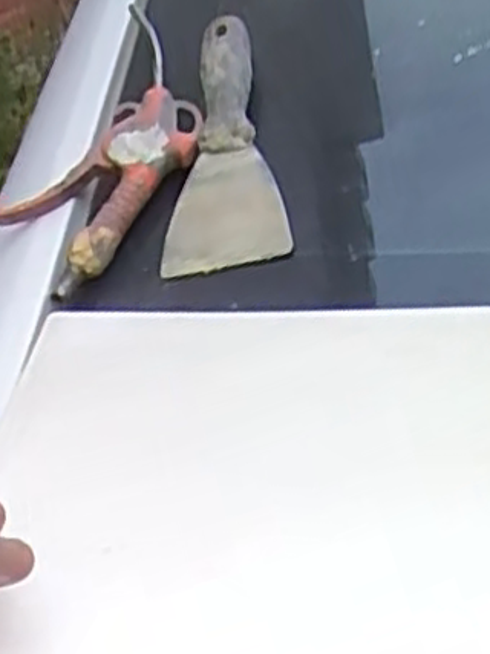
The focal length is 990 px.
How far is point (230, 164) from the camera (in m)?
0.578
